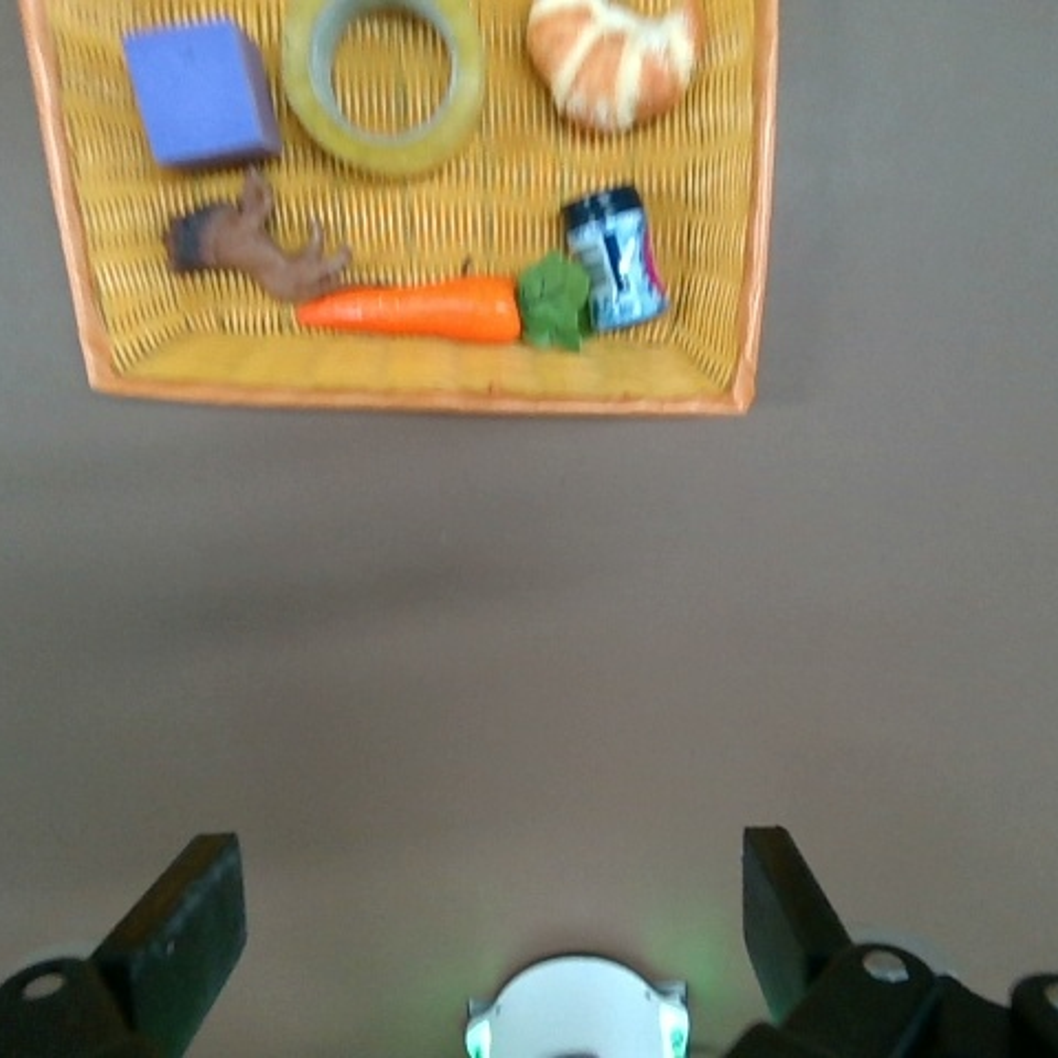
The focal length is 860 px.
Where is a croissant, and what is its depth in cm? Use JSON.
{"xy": [618, 67], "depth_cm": 47.3}
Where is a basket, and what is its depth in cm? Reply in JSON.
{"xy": [166, 336], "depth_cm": 53.0}
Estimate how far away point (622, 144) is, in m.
0.525
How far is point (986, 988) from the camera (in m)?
0.714
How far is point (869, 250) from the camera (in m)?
0.547
